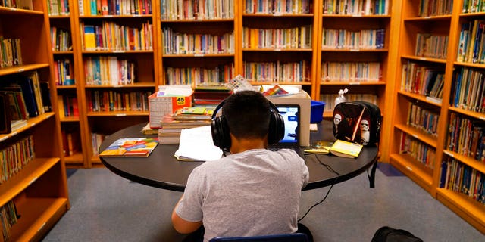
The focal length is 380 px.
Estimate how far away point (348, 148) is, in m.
1.94
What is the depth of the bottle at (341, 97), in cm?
320.1
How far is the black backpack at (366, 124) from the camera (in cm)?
207.0
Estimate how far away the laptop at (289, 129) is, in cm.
200.8
